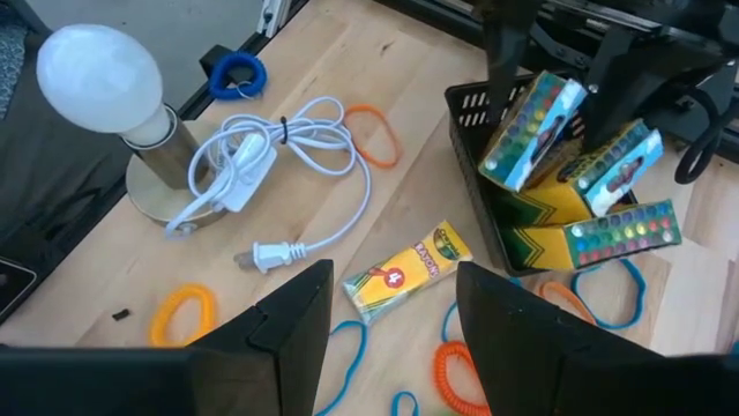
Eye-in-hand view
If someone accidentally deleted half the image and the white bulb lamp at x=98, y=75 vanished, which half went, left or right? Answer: left
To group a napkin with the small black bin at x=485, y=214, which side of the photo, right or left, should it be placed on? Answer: right
